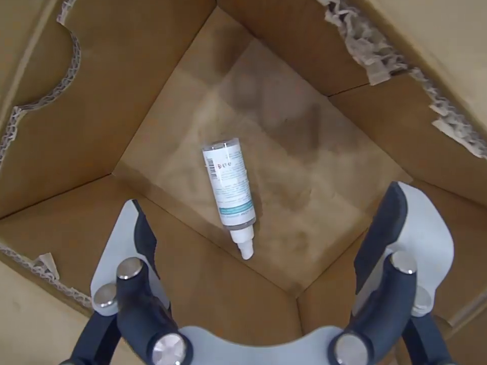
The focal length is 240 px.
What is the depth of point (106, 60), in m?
0.15
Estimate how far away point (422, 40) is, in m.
0.11
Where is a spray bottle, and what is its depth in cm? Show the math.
Pixel: (228, 190)
Edge pixels: (216, 205), (252, 196)
Size in pixels = √((252 − 216)² + (205 − 196)²) = 37 px
Physical size ≈ 3.9 cm
Distance = focal length × physical size / size in pixels = 240 × 3.9 / 37 = 25.3 cm
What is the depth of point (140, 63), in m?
0.19
